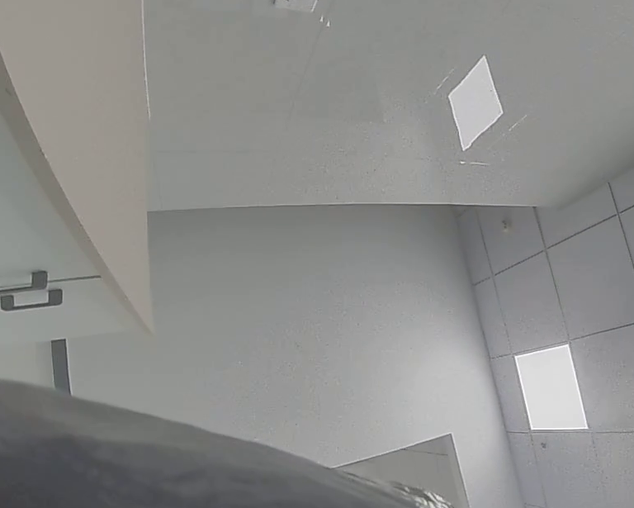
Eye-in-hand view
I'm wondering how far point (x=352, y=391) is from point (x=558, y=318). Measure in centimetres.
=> Straight-line distance, point (x=558, y=318) to point (x=352, y=391): 135.1 cm.
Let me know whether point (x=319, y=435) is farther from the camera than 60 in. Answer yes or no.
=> Yes
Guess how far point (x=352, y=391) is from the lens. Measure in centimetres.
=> Point (x=352, y=391) lies at roughly 257.9 cm from the camera.
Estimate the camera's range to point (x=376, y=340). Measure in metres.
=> The depth of point (x=376, y=340) is 2.718 m.
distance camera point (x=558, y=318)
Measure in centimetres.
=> The estimated depth of point (x=558, y=318) from the camera is 223.8 cm.
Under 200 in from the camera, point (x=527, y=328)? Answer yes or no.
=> Yes
